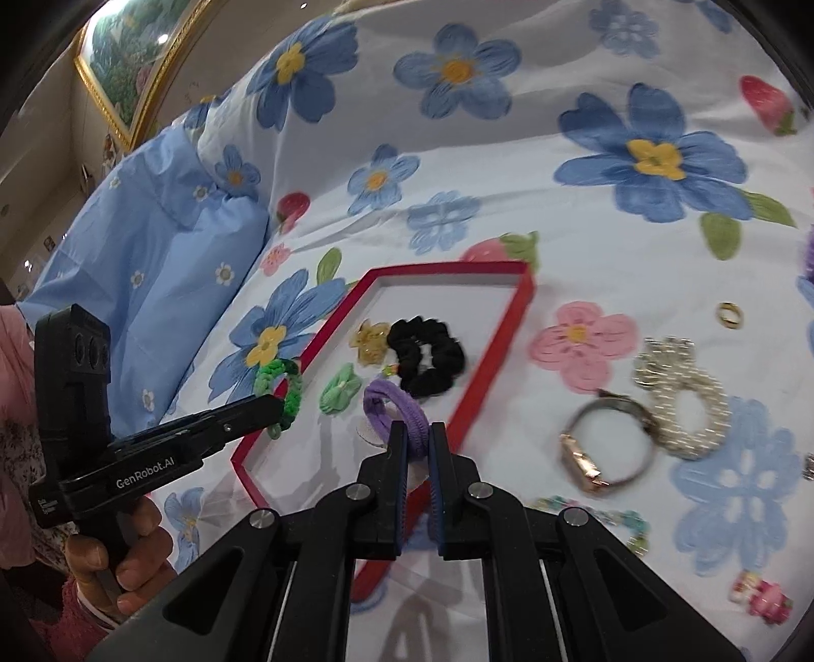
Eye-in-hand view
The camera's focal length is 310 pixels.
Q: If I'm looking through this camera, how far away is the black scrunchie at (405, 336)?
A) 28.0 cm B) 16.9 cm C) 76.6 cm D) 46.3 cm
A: A
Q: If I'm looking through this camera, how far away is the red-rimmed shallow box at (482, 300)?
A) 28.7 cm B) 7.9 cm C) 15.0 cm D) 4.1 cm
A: A
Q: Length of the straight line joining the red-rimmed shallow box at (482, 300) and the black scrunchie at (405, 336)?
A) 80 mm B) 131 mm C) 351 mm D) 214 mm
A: A
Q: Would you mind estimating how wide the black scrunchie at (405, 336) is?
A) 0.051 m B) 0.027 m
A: A
